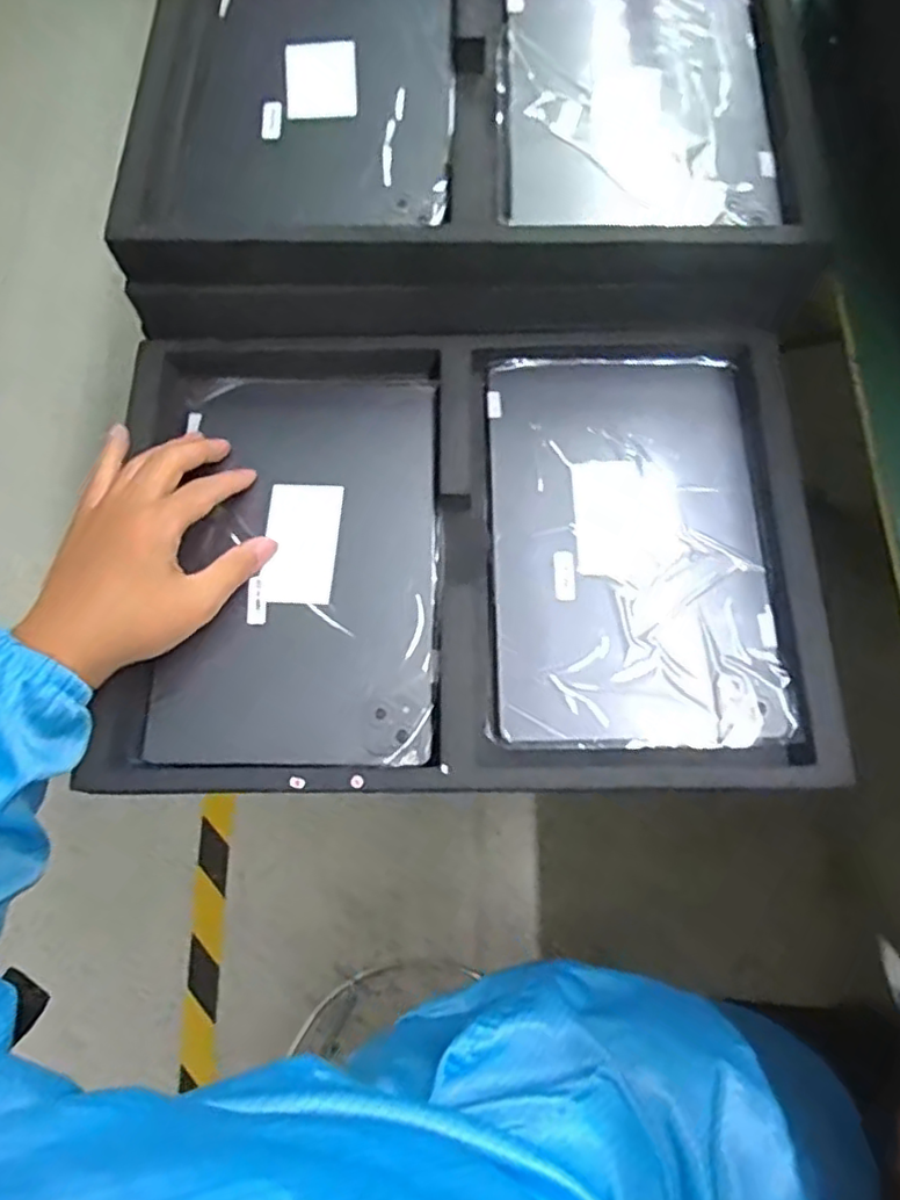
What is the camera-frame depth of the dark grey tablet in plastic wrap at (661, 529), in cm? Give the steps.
Edges: (644, 355), (642, 750)
True size across the line of sight ≈ 25.1 cm
Apparent size = √((644 − 642)² + (750 − 355)²) = 395 px
Focal length ≈ 730 px
Depth = focal length × true size / apparent size = 730 × 25.1 / 395 = 46.4 cm
